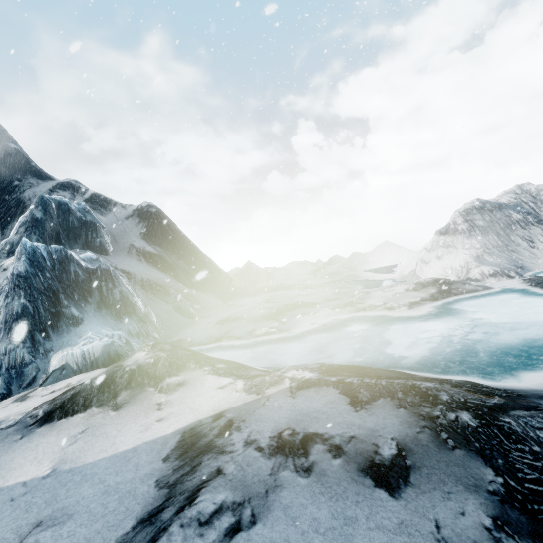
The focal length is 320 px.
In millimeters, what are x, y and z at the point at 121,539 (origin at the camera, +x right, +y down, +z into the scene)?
(-1583, 2831, 3548)

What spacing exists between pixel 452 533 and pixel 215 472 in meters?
2.62

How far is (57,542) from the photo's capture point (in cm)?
381

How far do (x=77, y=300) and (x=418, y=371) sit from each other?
46.7 feet

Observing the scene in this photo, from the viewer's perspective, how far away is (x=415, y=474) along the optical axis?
11.2 feet

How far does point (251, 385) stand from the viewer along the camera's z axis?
21.0 ft

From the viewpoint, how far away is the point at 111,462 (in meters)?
5.26

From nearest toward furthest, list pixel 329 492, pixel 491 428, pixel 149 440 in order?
pixel 329 492, pixel 491 428, pixel 149 440

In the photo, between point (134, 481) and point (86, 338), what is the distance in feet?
30.4

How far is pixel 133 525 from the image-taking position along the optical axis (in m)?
3.70

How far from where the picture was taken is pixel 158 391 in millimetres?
7312

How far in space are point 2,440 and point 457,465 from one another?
7.93 m

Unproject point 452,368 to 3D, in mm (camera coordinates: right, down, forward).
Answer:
(4448, 2358, 7747)

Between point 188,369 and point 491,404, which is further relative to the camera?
point 188,369

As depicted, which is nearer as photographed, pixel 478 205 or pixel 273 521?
pixel 273 521

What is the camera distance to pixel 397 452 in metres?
3.73

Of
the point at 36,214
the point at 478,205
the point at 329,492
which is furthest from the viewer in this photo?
the point at 478,205

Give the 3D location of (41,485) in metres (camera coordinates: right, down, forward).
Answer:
(-3.44, 3.21, 5.04)

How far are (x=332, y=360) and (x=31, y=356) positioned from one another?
10.4m

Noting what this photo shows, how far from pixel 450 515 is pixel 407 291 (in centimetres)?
1471

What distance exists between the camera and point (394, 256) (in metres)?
49.4

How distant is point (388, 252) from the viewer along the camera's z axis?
52149 millimetres
